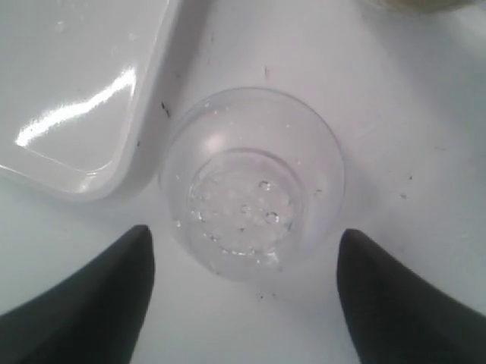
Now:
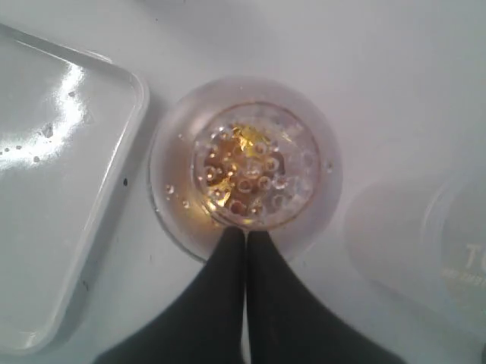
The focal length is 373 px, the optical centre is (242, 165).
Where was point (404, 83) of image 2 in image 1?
out of view
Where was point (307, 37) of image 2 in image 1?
out of view
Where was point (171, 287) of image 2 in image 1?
[306, 114]
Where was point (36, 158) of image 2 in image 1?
out of view
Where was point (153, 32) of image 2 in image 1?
out of view
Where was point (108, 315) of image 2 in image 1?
[205, 150]
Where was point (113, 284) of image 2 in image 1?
[211, 103]
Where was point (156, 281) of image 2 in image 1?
[281, 102]
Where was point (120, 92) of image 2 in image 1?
out of view
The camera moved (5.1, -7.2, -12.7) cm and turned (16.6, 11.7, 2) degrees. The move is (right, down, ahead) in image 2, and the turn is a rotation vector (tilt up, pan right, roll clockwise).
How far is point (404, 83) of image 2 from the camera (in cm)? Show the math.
Match in image 1: out of view, so can't triangulate
Estimated depth ≈ 35.2 cm
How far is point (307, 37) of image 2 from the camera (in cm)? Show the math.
Match in image 1: out of view, so can't triangulate
Estimated depth ≈ 34.5 cm
